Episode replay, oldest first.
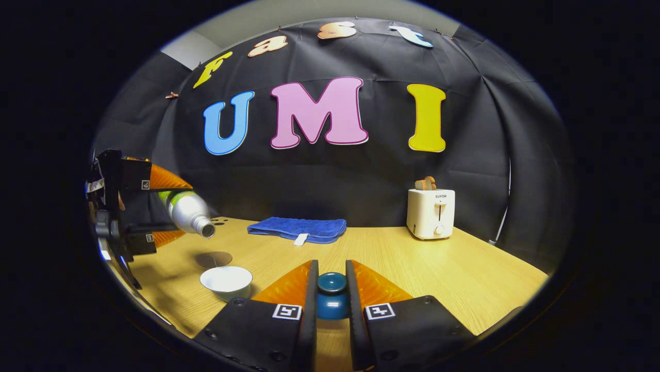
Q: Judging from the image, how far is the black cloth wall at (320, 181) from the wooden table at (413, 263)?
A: 45.4 centimeters
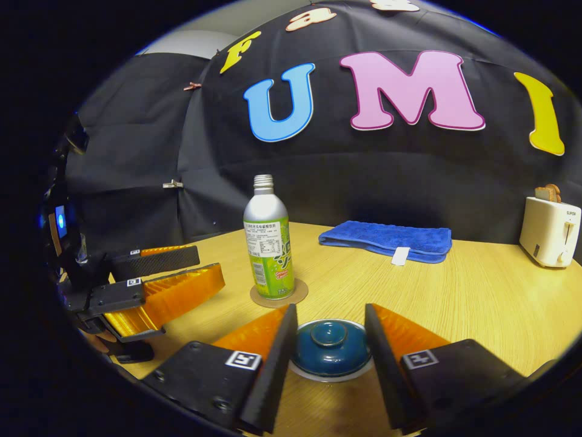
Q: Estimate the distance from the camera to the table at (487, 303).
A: 14.4 centimeters
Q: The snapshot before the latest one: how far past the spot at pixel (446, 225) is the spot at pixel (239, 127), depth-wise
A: 23.2 centimeters
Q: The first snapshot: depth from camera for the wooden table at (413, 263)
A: 29.5 centimeters
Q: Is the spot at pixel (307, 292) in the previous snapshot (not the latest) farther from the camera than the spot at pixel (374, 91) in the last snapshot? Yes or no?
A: no
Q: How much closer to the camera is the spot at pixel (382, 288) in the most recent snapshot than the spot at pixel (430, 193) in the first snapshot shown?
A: 11.0 centimeters
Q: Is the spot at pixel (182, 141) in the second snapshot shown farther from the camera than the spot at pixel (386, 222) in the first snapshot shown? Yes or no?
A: yes
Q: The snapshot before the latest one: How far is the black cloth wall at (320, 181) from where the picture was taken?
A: 62.7 centimeters
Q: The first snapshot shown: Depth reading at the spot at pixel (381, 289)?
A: 8.7 centimeters
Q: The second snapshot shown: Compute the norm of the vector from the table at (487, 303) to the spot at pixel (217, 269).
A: 35.6 centimeters
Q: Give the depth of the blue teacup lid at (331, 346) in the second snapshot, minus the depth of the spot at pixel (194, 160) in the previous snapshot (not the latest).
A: -57.8 centimeters
